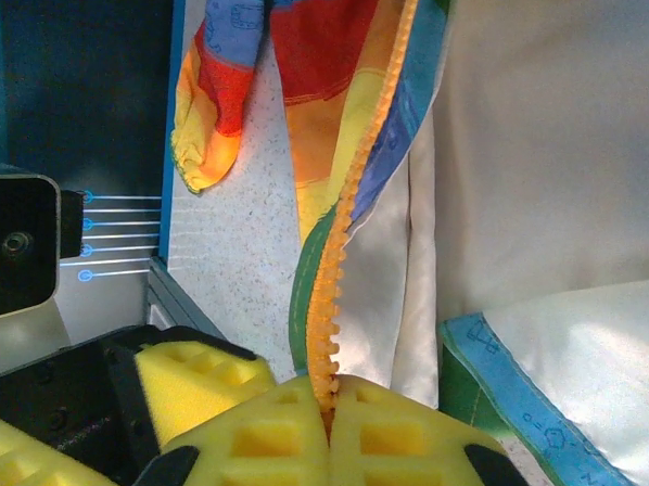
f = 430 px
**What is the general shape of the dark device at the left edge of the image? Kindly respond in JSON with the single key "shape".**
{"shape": "rounded rectangle"}

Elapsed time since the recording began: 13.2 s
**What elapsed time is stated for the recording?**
13.2 seconds

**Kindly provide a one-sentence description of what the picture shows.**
Yellow gripper fingers hold the lower end of an orange zipper on a garment with a multicoloured patchwork side and a pale lining, above a speckled surface.

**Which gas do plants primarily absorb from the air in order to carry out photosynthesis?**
Plants primarily absorb carbon dioxide for photosynthesis.

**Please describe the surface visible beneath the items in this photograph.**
The surface is pale grey with fine speckles.

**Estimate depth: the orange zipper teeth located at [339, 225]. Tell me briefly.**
Approximately 8.0 cm.

